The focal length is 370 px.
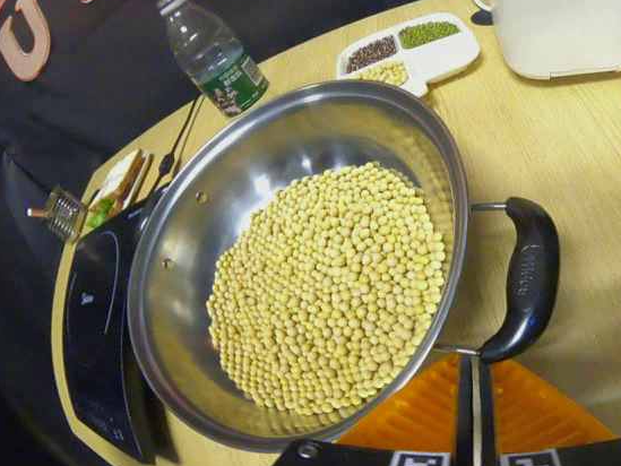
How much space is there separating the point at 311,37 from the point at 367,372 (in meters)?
0.61

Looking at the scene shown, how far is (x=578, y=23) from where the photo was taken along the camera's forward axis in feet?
0.52

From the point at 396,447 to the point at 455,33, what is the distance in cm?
39.1

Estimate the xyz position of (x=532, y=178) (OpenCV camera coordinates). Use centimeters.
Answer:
(13.6, -3.9, 19.2)

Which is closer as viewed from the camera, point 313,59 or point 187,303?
point 187,303

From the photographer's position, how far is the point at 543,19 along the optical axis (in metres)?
0.17

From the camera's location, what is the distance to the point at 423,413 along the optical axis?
97mm

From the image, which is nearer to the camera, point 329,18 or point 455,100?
point 455,100

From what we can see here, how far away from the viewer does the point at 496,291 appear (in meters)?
0.17

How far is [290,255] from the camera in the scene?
0.27m

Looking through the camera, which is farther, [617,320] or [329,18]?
[329,18]

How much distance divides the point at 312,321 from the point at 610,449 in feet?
0.62

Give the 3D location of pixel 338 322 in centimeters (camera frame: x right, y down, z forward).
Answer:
(1.4, 6.1, 21.6)

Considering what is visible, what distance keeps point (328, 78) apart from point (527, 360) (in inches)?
15.62

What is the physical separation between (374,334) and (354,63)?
1.078ft

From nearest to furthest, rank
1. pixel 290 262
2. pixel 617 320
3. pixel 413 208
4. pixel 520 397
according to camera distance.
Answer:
pixel 520 397 → pixel 617 320 → pixel 413 208 → pixel 290 262

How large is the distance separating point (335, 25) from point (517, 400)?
65.0 centimetres

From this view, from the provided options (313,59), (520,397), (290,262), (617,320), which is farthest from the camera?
(313,59)

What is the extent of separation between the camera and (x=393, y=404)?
0.10 metres

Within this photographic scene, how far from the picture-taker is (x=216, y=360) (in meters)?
0.26

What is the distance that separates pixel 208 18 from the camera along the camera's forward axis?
0.902 feet

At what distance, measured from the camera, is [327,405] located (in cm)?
19.3

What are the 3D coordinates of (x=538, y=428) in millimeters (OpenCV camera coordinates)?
(54, 65, 74)
